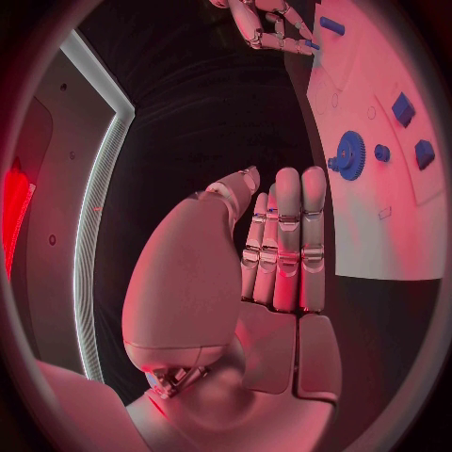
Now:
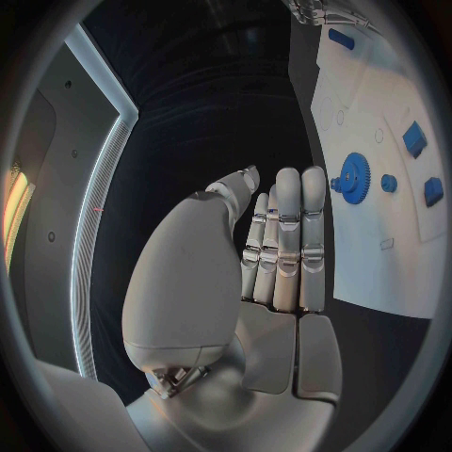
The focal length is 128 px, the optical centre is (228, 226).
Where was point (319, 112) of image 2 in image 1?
[315, 97]
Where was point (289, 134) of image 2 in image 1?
[286, 122]
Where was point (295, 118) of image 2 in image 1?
[291, 107]
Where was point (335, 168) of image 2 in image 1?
[332, 148]
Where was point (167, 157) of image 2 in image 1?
[165, 152]
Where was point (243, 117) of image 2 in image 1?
[240, 108]
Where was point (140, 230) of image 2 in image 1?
[141, 226]
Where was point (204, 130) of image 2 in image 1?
[202, 123]
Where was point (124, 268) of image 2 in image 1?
[126, 266]
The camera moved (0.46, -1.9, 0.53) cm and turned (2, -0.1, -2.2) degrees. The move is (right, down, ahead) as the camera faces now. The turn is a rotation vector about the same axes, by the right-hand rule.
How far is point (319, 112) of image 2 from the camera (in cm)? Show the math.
In image 1: (315, 97)
Lens distortion: too large to triangulate
Depth by eye ≈ 21.5 cm
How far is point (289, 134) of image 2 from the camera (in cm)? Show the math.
In image 1: (286, 122)
Lens distortion: too large to triangulate
Depth by eye ≈ 56.9 cm
